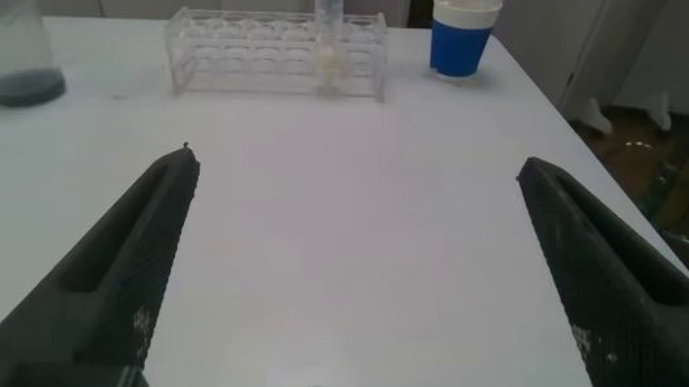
| point [115, 186] vs point [560, 358] nearer camera | point [560, 358] |
| distance point [285, 26] to point [534, 51] | 1.37 metres |
| point [538, 65] z distance from camera | 1.60 metres |
| depth at point [534, 51] | 1.57 metres |
| point [285, 26] depth | 0.48 metres |
| point [119, 1] range from camera | 1.31 metres |
| point [91, 3] observed depth | 1.31 metres |
